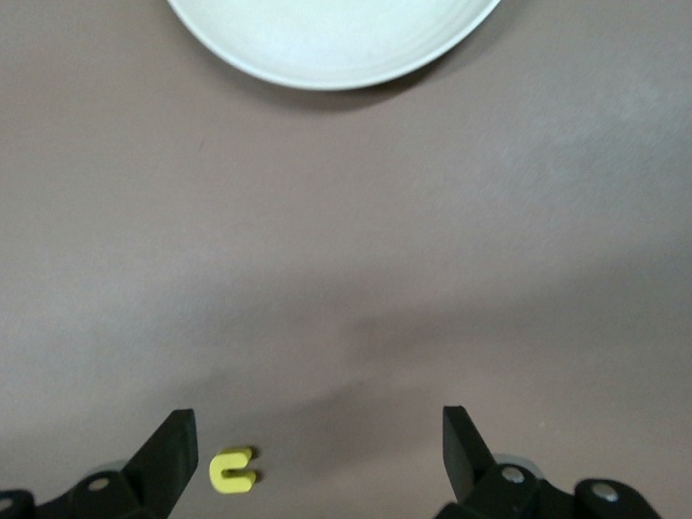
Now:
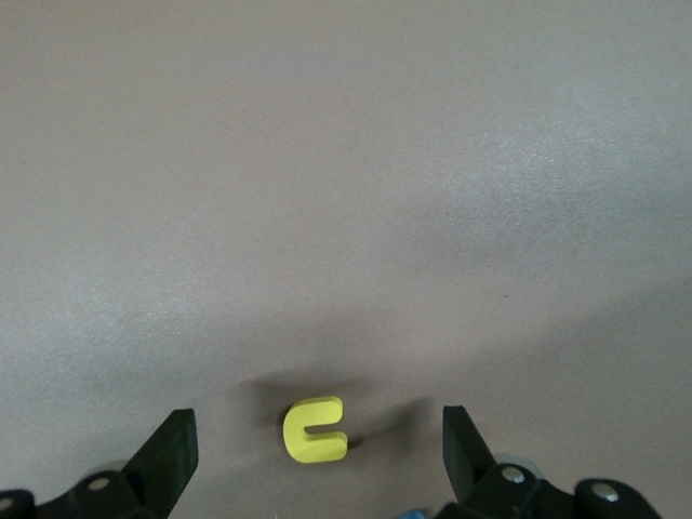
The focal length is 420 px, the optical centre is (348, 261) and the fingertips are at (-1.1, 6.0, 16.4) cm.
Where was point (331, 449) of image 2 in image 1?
[241, 484]
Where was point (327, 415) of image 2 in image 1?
[237, 462]
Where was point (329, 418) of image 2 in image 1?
[238, 464]
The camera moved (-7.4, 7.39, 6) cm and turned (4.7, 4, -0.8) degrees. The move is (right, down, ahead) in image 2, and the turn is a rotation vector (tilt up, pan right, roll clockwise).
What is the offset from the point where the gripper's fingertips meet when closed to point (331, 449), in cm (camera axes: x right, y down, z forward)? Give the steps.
In image 1: (241, 484)
Lens distortion: small
Without the rotation = (241, 484) rotated by (-4.7, -4, 0.8) degrees = (199, 534)
Shift in x = 199 − 331 = -132 px
Pixels from centre = 199 − 348 = -149 px
Depth = (focal length × move right − pixels from centre × move ahead) ÷ shift = (420 × (-7.4) − (-149) × 6) ÷ (-132) = (-3108 − (-894)) ÷ (-132) = -2214 ÷ (-132) = 16.8 cm
Right of the camera = (x − centre x) × depth ÷ focal length = (331 − 348) × 16.8 ÷ 420 = -0.7 cm
Down from the camera = (y − centre y) × depth ÷ focal length = (449 − 261) × 16.8 ÷ 420 = 7.5 cm
Offset = (right, down, depth) − fingertips = (-0.7, 7.5, 16.8) − (-1.1, 6.0, 16.4) = (0.4, 1.5, 0.4) cm
If I closed now, would that point be between the fingertips? maybe
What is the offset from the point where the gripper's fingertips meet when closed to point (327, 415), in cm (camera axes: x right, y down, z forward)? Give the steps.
In image 1: (237, 462)
Lens distortion: small
Without the rotation = (237, 462) rotated by (-4.7, -4, 0.8) degrees = (196, 509)
Shift in x = 196 − 327 = -131 px
Pixels from centre = 196 − 348 = -152 px
Depth = (focal length × move right − pixels from centre × move ahead) ÷ shift = (420 × (-7.4) − (-152) × 6) ÷ (-131) = (-3108 − (-912)) ÷ (-131) = -2196 ÷ (-131) = 16.8 cm
Right of the camera = (x − centre x) × depth ÷ focal length = (327 − 348) × 16.8 ÷ 420 = -0.8 cm
Down from the camera = (y − centre y) × depth ÷ focal length = (415 − 261) × 16.8 ÷ 420 = 6.2 cm
Offset = (right, down, depth) − fingertips = (-0.8, 6.2, 16.8) − (-1.1, 6.0, 16.4) = (0.3, 0.2, 0.4) cm
If I closed now, would that point be between the fingertips? yes
